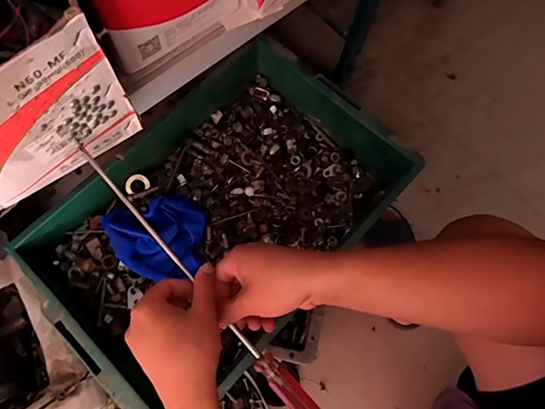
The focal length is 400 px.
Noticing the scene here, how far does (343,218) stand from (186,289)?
14.95 inches

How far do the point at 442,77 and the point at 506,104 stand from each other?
0.572ft

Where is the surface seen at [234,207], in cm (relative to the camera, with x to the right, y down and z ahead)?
(-7.0, 0.4, 72.8)

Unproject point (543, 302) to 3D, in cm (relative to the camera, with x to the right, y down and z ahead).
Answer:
(21.9, 7.8, 34.3)

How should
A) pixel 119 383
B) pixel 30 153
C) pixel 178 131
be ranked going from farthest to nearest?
pixel 178 131 → pixel 119 383 → pixel 30 153

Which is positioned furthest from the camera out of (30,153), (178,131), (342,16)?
(342,16)

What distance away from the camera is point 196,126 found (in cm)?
73.5

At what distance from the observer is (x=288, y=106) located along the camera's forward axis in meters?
0.78

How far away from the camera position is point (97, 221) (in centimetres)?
66.1

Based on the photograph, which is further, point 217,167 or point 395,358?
point 395,358

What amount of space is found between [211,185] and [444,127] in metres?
0.65

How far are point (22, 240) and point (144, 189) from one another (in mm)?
194

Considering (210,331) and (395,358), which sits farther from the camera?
(395,358)

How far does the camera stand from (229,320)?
1.369 feet

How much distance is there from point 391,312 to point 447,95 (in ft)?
2.74

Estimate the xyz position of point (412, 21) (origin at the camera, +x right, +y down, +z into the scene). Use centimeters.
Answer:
(37.1, -49.0, 106.7)

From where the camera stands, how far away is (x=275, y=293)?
38.4cm

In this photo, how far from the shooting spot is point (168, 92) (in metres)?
0.55

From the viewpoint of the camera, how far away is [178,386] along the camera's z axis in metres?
0.34

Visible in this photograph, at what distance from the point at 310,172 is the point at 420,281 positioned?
1.346 ft

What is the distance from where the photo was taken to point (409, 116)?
103.8 centimetres

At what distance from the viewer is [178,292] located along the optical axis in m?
0.42
